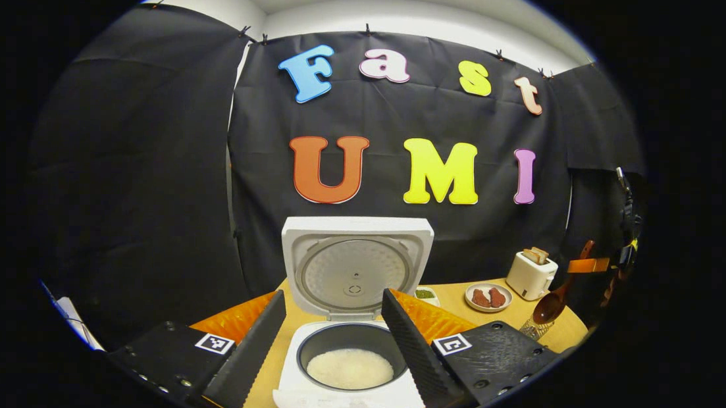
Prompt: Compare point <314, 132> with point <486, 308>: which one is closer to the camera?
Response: point <486, 308>

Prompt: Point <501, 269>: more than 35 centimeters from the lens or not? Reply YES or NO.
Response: YES

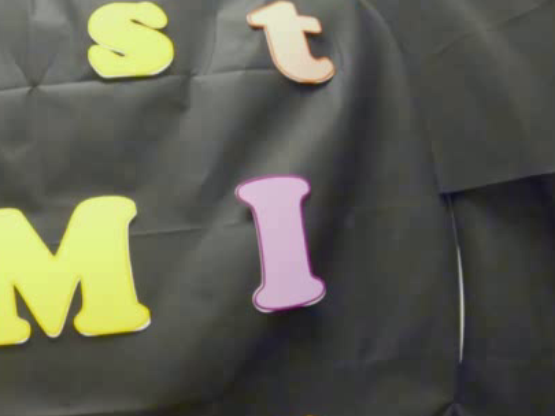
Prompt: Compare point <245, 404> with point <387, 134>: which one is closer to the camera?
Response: point <245, 404>

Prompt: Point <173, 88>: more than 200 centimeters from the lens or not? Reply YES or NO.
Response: NO

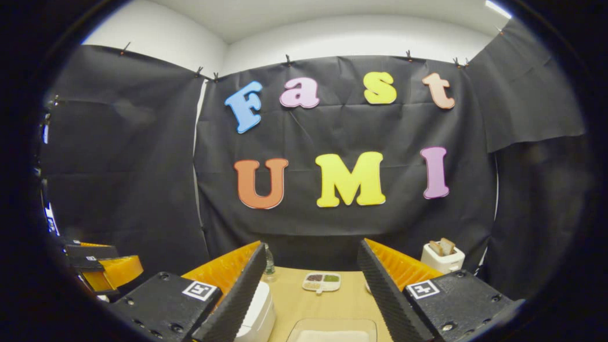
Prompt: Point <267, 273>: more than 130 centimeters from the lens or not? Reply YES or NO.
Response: NO

